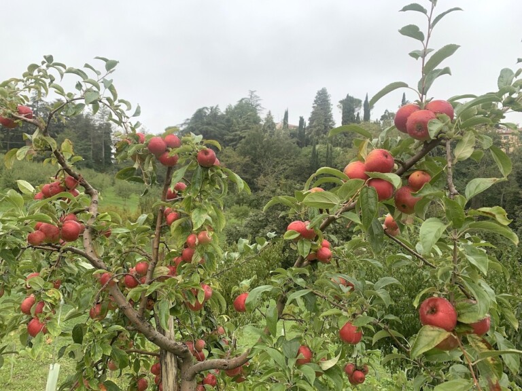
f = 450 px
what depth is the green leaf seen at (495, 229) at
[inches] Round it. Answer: Approx. 33 in
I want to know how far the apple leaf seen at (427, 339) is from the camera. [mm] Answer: Approx. 808 mm
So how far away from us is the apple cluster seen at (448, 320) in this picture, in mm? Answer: Approx. 830 mm
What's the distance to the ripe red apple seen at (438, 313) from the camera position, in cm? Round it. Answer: Approx. 84 cm
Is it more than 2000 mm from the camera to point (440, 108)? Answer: Nope
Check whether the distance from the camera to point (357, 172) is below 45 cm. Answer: Nope
